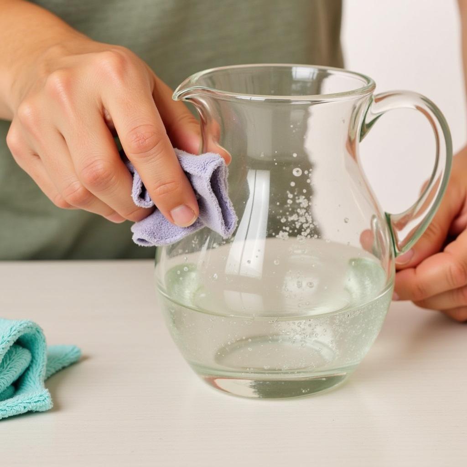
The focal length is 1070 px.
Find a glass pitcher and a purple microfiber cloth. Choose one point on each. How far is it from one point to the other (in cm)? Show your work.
Glass pitcher: pixel (291, 230), depth: about 64.8 cm
Purple microfiber cloth: pixel (206, 195), depth: about 63.1 cm
Offset in the image plane: about 5.5 cm
Depth offset = 64.8 - 63.1 = 1.7 cm
Distance = sqrt(offset in the image plane^2 + depth offset^2) = sqrt(5.5^2 + 1.7^2) = 5.8 cm
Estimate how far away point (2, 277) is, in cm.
89.1
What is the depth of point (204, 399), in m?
0.674
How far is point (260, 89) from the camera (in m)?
0.719
